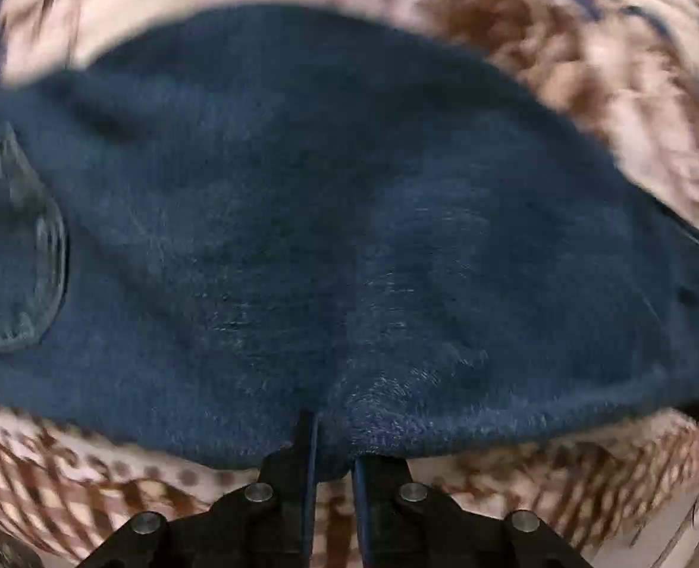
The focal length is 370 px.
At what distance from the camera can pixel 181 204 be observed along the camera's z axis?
0.11 m

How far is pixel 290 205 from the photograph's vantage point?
4.50 inches

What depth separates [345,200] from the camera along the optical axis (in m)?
0.12

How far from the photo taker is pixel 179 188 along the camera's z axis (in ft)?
0.36
